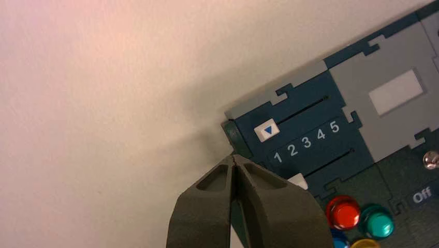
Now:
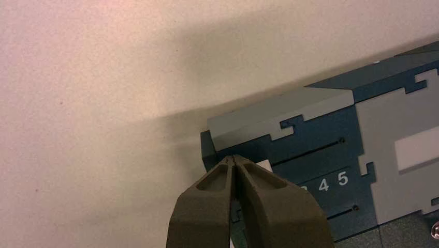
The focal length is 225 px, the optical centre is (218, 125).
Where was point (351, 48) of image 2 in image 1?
[327, 40]
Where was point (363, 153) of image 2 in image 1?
[345, 104]
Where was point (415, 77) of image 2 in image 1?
[369, 42]
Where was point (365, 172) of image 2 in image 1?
[351, 120]
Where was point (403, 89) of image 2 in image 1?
[361, 52]
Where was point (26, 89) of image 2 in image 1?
[88, 112]
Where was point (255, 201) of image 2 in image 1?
on the gripper
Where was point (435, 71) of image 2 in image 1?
[382, 36]
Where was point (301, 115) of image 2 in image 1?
[290, 84]
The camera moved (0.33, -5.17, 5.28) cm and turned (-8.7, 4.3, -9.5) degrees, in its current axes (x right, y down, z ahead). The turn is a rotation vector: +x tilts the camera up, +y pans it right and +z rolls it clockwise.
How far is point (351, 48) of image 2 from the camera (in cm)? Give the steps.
Match in image 1: (327, 40)
Lens distortion: small
With the camera's turn undone = (327, 40) rotated by (8.7, -4.3, 9.5) degrees = (329, 21)
Disparity in y = 21 - 48 = -27 px
Pixels from centre = 21 - 125 = -104 px
Depth = (focal length · move down - pixels from centre · move ahead) / disparity = (225 · (-5.17) - (-104) · 5.28) / (-27) = (-1163.25 - (-549.12)) / (-27) = -614.13 / (-27) = 22.7 cm
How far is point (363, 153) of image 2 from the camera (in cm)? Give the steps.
Match in image 1: (345, 104)
Lens distortion: small
With the camera's turn undone = (345, 104) rotated by (8.7, -4.3, 9.5) degrees = (330, 90)
Disparity in y = 90 - 153 = -63 px
Pixels from centre = 90 - 125 = -35 px
Depth = (focal length · move down - pixels from centre · move ahead) / disparity = (225 · (-5.17) - (-35) · 5.28) / (-63) = (-1163.25 - (-184.8)) / (-63) = -978.45 / (-63) = 15.5 cm
